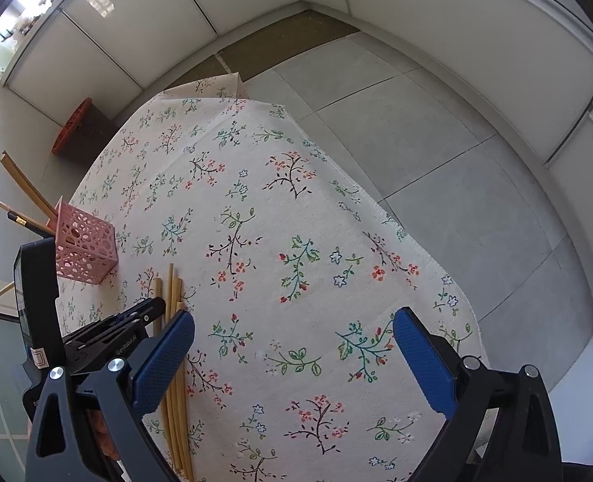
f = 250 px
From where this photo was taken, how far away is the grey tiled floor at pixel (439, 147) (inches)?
17.7
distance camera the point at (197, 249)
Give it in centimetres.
22.8
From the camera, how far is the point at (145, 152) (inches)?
12.3
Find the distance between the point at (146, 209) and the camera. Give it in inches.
10.7
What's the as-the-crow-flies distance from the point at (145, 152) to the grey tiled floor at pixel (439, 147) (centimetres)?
56.4
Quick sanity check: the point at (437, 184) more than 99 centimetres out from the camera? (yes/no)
No.
